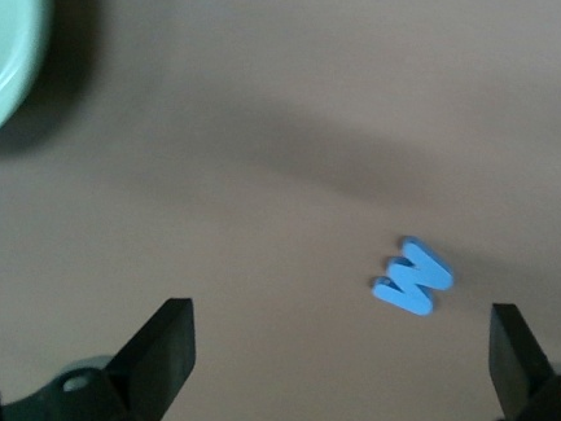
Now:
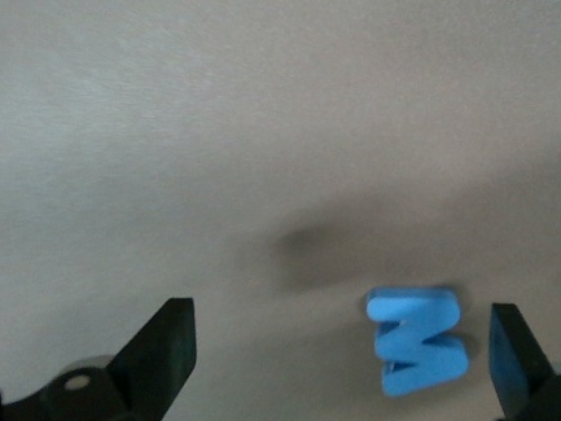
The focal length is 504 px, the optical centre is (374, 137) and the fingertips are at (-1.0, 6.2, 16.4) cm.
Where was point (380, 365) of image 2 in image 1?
[377, 275]
